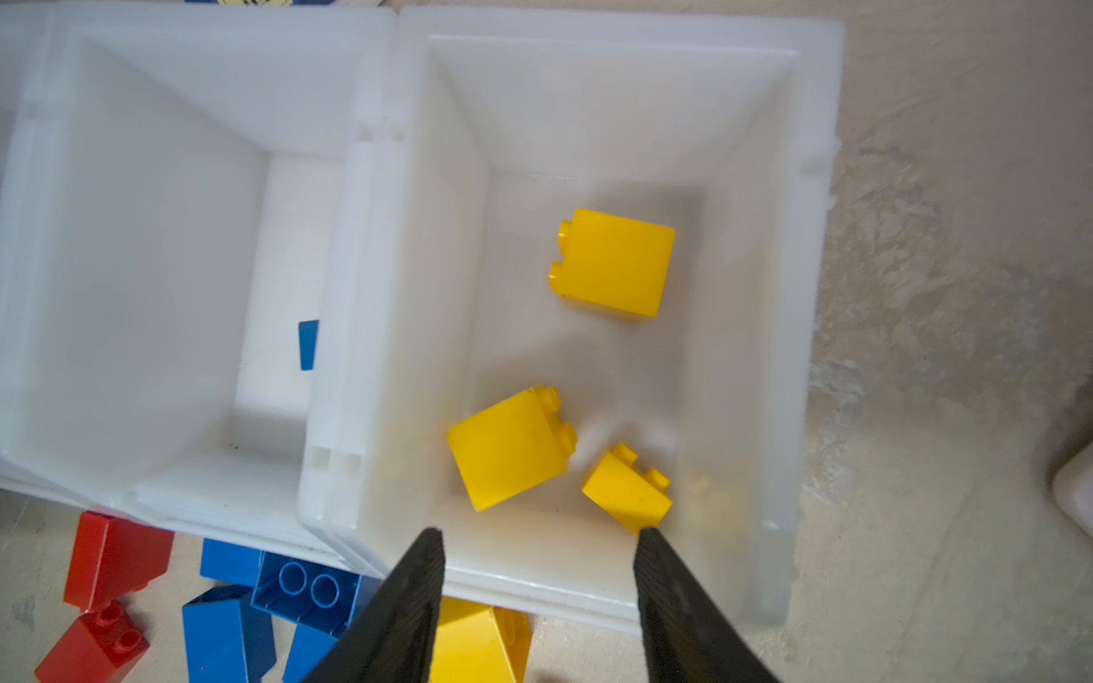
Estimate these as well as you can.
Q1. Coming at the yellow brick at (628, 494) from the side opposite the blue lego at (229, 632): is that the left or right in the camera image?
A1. right

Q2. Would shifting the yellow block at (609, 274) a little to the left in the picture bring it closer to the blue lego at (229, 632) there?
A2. yes

